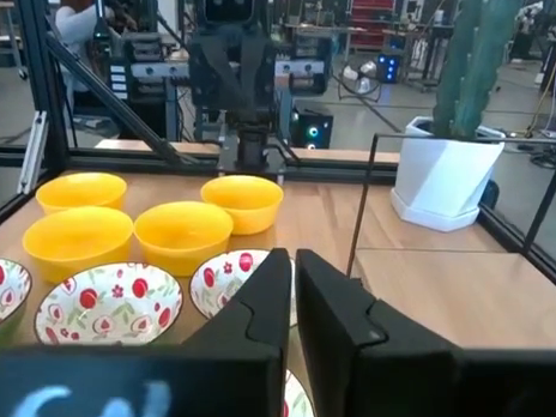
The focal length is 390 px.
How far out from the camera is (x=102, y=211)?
0.542 metres

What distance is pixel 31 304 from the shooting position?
41.7 cm

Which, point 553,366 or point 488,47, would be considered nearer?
point 553,366

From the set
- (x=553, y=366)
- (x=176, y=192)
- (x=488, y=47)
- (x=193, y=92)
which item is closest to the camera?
(x=553, y=366)

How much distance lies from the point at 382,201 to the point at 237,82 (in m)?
0.443

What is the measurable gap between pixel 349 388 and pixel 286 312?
1.7cm

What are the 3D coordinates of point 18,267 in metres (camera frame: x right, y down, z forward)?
(-0.279, 0.064, 0.405)

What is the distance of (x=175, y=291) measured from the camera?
398 millimetres

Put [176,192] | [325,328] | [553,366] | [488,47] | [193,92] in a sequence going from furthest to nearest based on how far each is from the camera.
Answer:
1. [176,192]
2. [488,47]
3. [193,92]
4. [325,328]
5. [553,366]

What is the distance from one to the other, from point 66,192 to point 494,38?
638 millimetres

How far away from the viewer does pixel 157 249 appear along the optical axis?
46.2 centimetres

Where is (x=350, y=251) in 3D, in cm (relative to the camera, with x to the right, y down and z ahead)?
(9.6, 5.7, 53.6)

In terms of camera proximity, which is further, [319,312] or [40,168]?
[40,168]

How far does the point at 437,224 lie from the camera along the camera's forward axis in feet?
2.065

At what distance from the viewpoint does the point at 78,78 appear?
685 millimetres

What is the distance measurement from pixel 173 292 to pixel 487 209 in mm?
522

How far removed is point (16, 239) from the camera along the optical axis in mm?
541

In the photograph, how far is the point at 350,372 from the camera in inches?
2.67

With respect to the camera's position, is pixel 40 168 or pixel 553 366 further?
pixel 40 168

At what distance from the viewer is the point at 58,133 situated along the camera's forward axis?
2.407ft

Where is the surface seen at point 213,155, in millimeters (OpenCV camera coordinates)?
(-130, -107, 789)

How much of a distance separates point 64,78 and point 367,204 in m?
0.620

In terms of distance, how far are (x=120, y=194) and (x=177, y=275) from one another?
18.9 centimetres
